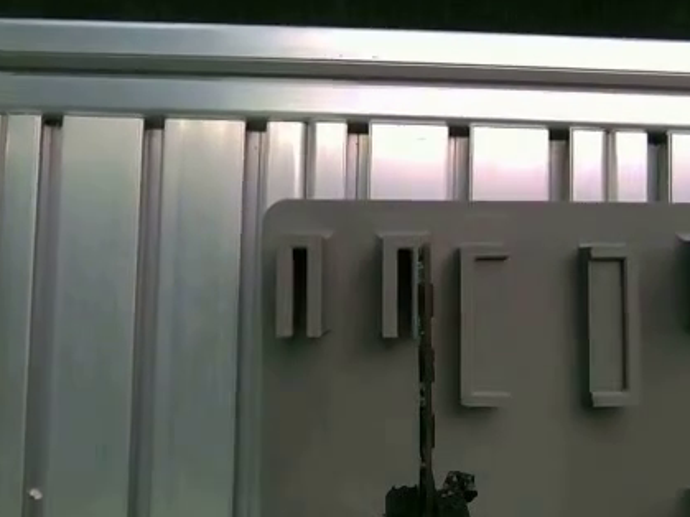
how wide would u say the grey holder block @ <610, 292> is
0.8 in

Let me know the length of the grey holder block @ <610, 292>.
1) 2.3 in
2) 4.2 in
1

Find the distance between the grey holder block @ <610, 292> and the camera.
1) 9.4 in
2) 20.4 in
1

